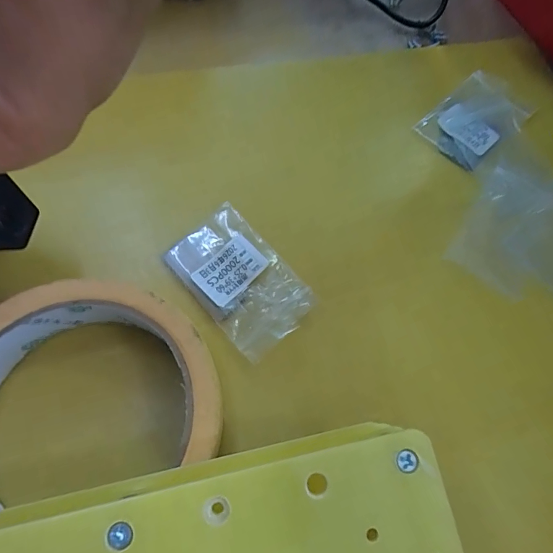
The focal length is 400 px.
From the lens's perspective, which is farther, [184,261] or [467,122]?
[467,122]

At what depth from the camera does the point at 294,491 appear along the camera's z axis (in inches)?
3.76

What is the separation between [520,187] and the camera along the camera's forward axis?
0.199 metres

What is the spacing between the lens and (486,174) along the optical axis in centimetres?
20.2

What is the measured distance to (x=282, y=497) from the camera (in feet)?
0.311

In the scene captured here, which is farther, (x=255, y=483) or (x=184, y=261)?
(x=184, y=261)

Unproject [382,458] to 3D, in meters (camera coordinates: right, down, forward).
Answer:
(0.026, 0.045, 0.100)

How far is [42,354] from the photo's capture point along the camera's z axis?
6.36 inches

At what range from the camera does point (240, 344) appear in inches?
6.47

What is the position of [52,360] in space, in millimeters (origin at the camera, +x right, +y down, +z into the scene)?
(-90, 34, 161)

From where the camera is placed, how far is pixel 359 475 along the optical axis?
0.098m

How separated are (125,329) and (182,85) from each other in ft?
0.473

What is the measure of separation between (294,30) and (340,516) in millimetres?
263

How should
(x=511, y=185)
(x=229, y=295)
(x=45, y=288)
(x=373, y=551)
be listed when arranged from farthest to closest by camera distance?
(x=511, y=185), (x=229, y=295), (x=45, y=288), (x=373, y=551)

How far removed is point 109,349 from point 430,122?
0.645ft

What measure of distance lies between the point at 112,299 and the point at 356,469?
103 millimetres

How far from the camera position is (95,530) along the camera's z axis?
0.089 metres

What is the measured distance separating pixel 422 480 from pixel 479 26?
0.295 meters

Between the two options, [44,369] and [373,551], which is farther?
[44,369]

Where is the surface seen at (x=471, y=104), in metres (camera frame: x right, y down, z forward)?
(0.107, -0.094, 0.219)

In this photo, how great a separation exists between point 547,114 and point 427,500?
22.6cm

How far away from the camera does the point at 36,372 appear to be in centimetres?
15.8

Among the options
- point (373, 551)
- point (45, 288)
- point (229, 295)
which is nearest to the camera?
point (373, 551)
